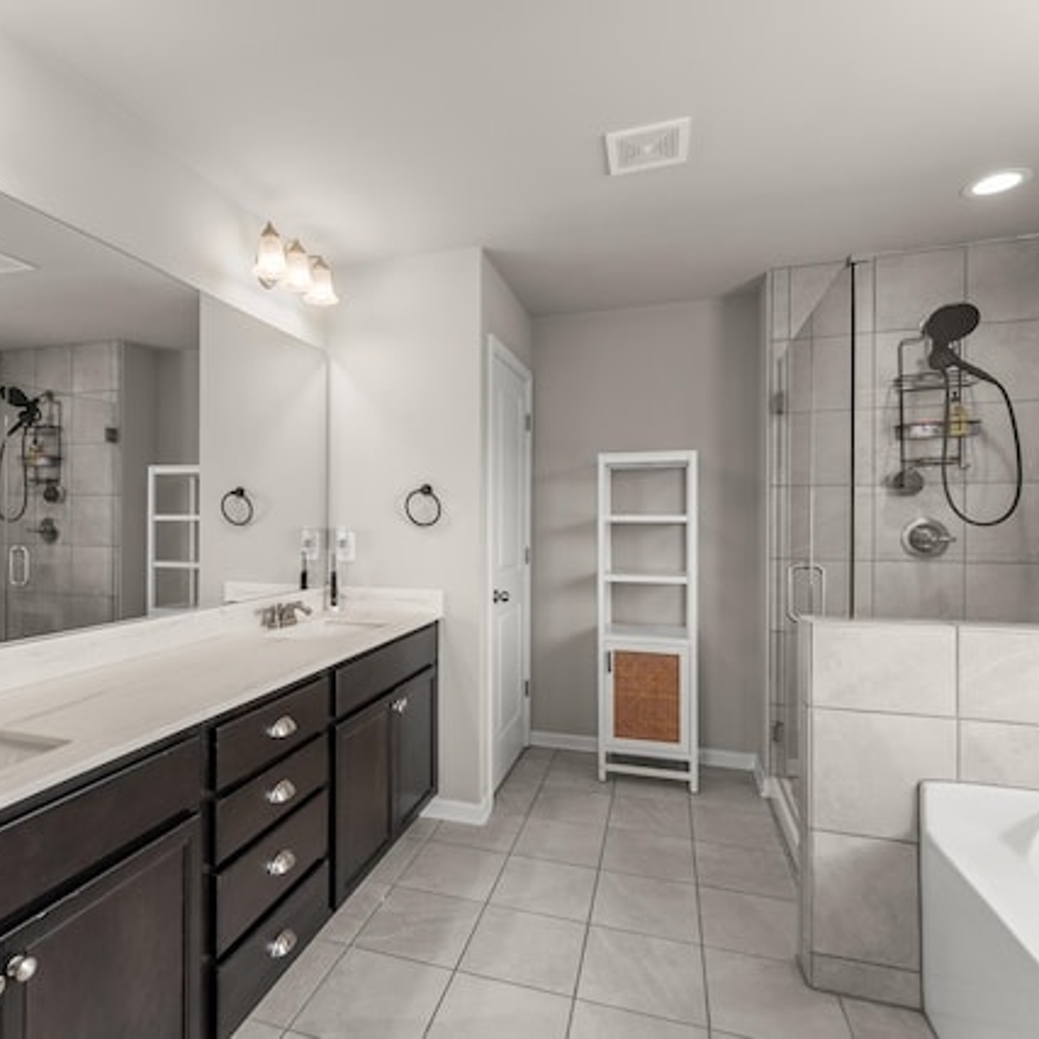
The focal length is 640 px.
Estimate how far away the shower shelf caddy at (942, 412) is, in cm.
182.8
